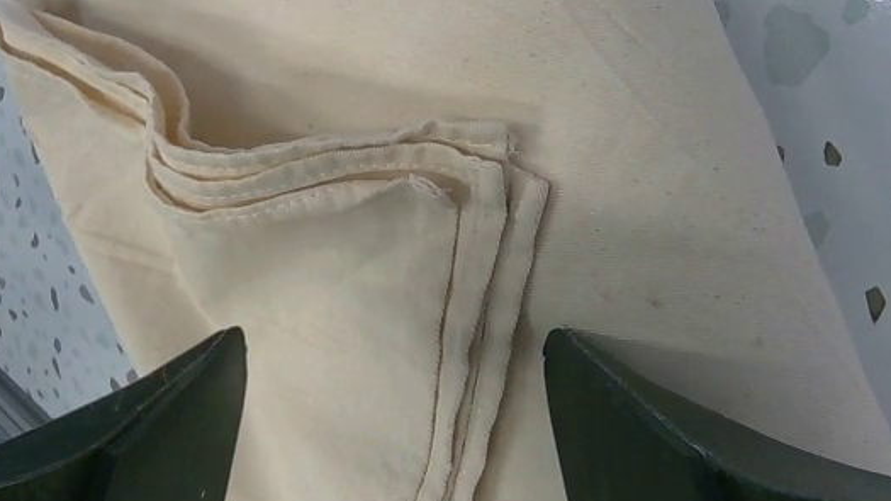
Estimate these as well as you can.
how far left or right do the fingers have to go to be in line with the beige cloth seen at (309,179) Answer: Left: 2.0 cm.
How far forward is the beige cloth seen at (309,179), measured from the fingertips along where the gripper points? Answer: 3.6 cm.
